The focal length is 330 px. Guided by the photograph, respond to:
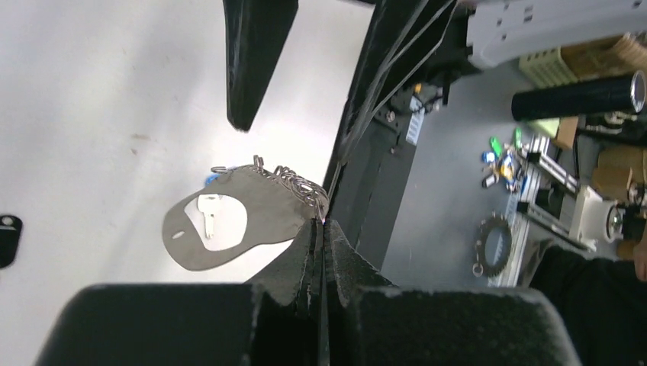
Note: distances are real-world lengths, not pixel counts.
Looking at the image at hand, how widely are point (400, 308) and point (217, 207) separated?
390 millimetres

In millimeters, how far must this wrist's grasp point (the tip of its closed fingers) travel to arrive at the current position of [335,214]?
345

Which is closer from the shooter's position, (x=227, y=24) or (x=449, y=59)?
(x=227, y=24)

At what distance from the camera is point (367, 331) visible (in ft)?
0.104

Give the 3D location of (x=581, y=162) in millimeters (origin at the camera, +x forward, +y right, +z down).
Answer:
(2972, 2295, -214)

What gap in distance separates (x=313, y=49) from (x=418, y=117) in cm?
22.7

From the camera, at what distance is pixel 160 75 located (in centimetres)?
35.7

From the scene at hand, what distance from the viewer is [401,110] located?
1.777 feet

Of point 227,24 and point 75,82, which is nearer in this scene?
point 227,24

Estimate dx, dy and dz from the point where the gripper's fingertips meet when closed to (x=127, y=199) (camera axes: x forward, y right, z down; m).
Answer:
(0.196, -0.210, -0.005)

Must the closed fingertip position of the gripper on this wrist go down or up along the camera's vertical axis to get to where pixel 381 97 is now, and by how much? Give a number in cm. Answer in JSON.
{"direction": "up", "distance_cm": 5.7}

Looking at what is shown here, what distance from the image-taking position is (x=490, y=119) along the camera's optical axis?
2.304 ft

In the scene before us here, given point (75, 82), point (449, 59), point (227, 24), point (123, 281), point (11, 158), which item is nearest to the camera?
point (227, 24)

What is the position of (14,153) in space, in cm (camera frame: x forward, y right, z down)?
(29.4, -28.3, -2.9)

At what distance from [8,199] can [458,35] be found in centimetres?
51.6

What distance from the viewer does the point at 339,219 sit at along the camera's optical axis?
0.499m

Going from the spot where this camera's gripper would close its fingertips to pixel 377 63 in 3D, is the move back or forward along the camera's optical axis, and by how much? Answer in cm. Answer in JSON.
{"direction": "back", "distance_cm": 3.4}

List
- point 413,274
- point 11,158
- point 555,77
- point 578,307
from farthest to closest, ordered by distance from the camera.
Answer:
point 578,307 → point 555,77 → point 413,274 → point 11,158

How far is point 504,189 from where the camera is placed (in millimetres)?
749

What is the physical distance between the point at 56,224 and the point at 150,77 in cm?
17.3

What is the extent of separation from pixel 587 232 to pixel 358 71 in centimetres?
108.1

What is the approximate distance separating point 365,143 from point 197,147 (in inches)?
9.81

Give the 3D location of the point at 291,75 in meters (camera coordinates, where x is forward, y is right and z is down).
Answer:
(0.442, -0.049, -0.149)

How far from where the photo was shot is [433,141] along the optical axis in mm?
608

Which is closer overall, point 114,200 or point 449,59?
point 114,200

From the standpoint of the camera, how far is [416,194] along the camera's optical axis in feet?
1.933

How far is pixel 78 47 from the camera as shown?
0.316 m
